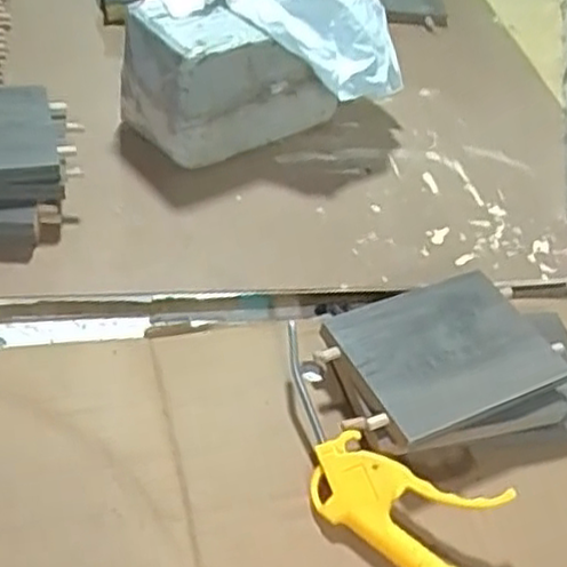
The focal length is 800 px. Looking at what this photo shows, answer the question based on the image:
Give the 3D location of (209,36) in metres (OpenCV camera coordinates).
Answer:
(-0.063, -0.212, 0.687)

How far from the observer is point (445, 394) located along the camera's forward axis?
1.878 feet

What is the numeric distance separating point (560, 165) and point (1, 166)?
0.536 metres

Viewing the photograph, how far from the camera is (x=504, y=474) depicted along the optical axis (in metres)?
0.583

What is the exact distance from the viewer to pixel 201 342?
0.636 m

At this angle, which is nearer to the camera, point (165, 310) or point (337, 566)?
point (337, 566)

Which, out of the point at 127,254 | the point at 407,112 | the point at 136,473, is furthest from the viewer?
the point at 407,112

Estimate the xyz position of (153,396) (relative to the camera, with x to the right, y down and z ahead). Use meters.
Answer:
(-0.096, 0.083, 0.583)

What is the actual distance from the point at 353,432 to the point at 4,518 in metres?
0.240

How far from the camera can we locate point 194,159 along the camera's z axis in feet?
2.444

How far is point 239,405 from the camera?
59.7 centimetres

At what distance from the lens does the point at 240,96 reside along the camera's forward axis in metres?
0.734

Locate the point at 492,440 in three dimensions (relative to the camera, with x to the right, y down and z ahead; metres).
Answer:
(0.154, 0.116, 0.592)

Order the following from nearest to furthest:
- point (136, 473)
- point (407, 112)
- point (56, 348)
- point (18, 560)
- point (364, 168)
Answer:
point (18, 560) → point (136, 473) → point (56, 348) → point (364, 168) → point (407, 112)

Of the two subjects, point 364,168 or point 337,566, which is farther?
point 364,168

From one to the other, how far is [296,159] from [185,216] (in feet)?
0.455

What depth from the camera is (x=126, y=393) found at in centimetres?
58.1

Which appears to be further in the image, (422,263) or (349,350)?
(422,263)

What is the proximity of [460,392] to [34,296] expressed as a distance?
0.336m

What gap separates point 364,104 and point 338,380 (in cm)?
34.9

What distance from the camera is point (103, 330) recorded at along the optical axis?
641 millimetres

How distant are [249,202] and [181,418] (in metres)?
0.240

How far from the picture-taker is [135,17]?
704 mm
